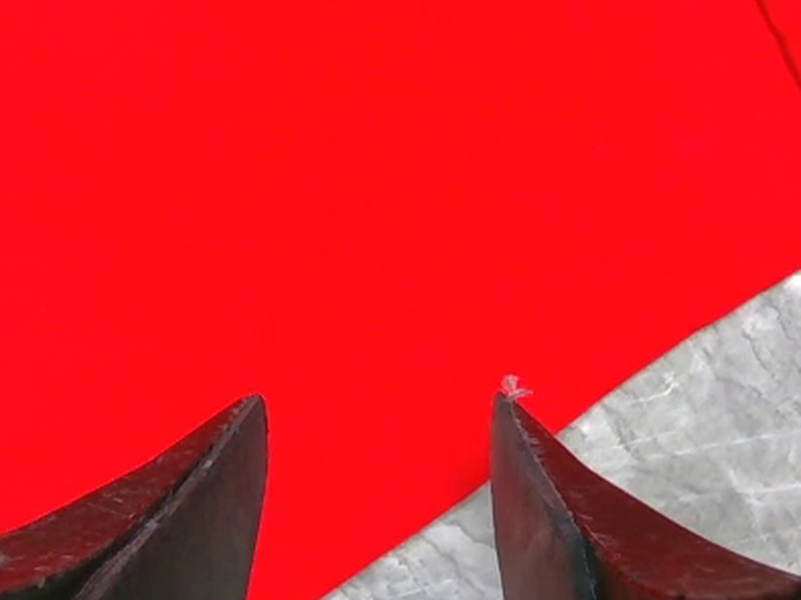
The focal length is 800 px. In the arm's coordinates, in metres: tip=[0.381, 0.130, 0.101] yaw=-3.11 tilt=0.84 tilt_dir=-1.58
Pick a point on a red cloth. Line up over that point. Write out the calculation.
Red cloth: pixel (136, 132)
Where the gripper would land: (374, 372)
Offset right in the image: about -0.069 m
Offset up in the image: about 0.070 m
Image right, in the arm's axes = (cos(yaw), sin(yaw)) = (cos(-3.11), sin(-3.11)) = (-1.000, -0.032)
Image up, in the arm's axes = (-sin(yaw), cos(yaw)) = (0.032, -1.000)
Move = offset right * image right + offset up * image up = -0.069 * (-1.000, -0.032) + 0.070 * (0.032, -1.000) = (0.071, -0.068) m
New position = tip + move = (0.381, 0.130) + (0.071, -0.068) = (0.452, 0.062) m
Distance to move = sqrt(0.071^2 + (-0.068)^2) = 0.098 m
Lined up before the move (within 0.02 m)? 0.098 >= 0.02, so no
